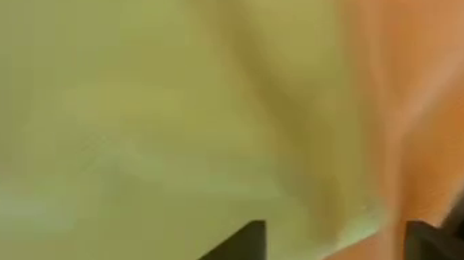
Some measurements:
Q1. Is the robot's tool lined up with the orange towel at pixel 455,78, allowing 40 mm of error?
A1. no

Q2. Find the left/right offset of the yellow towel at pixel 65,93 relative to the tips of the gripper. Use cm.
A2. Looks like 8.4 cm left.

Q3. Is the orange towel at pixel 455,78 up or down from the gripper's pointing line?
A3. It's up.

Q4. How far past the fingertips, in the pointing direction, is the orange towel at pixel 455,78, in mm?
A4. 56 mm along the approach axis.

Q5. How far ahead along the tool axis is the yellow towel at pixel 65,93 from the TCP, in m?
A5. It's 0.043 m.

